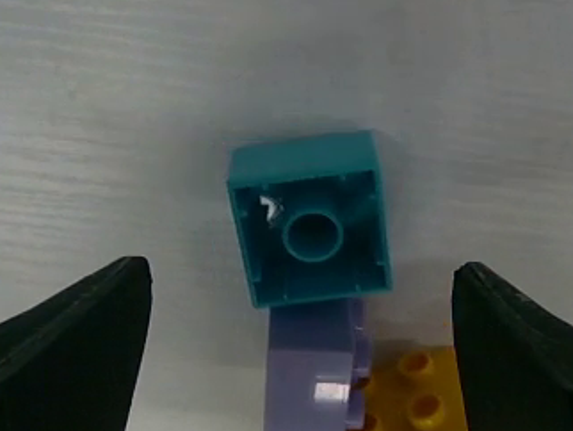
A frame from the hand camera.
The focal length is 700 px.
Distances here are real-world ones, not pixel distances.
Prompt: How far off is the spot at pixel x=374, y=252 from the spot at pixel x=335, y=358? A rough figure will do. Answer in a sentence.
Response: The spot at pixel x=335, y=358 and the spot at pixel x=374, y=252 sit about 25 mm from each other.

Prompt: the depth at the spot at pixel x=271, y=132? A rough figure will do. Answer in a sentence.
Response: Measured from the camera, the spot at pixel x=271, y=132 is 162 mm away.

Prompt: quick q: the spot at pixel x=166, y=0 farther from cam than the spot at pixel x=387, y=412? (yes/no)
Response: no

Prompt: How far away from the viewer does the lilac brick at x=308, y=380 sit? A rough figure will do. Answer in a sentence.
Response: The depth of the lilac brick at x=308, y=380 is 157 mm.

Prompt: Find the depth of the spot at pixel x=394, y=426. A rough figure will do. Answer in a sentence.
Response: Looking through the camera, the spot at pixel x=394, y=426 is about 172 mm away.

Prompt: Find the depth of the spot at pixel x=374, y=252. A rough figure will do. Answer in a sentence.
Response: The spot at pixel x=374, y=252 appears at a camera distance of 154 mm.

